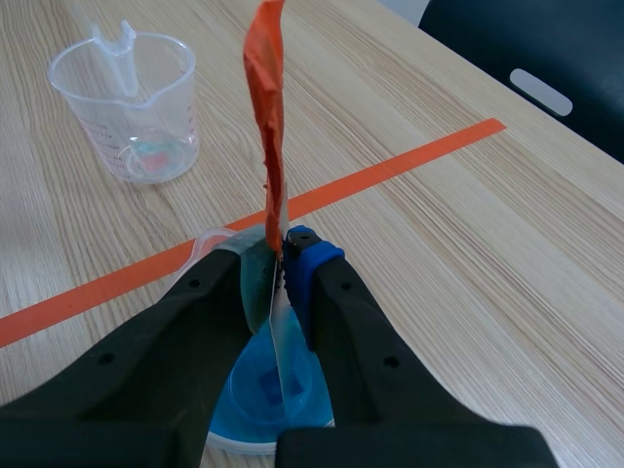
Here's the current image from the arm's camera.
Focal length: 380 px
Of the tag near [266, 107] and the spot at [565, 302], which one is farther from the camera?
spot at [565, 302]
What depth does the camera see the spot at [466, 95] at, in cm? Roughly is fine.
43
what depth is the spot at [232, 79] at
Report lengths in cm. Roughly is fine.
41
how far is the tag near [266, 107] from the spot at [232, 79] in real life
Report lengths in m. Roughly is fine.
0.37
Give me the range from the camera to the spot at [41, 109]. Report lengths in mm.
360
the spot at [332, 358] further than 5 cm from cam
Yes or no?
Yes
